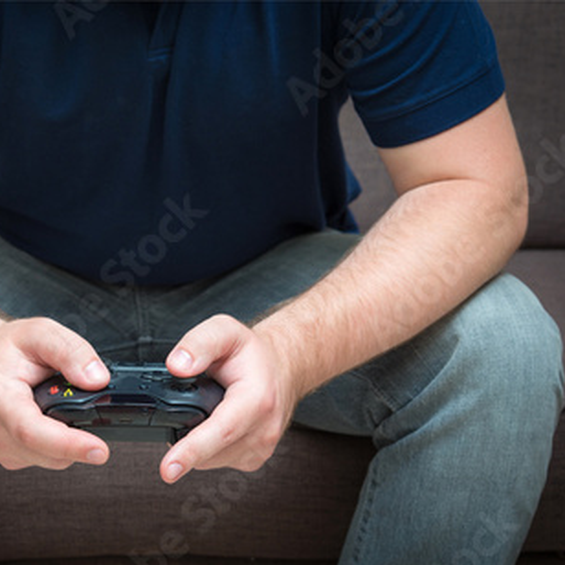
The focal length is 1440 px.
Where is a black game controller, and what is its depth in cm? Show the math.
Pixel: (132, 404)
Endpoints: (37, 402), (221, 400)
Span in the image = √((221 − 37)² + (402 − 400)²) = 184 px
Actual span ≈ 14.5 cm
Depth = focal length × actual span / span in the image = 1440 × 14.5 / 184 = 113.5 cm
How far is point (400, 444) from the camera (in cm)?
129.3
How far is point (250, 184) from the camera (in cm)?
148.4
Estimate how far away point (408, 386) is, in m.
1.309
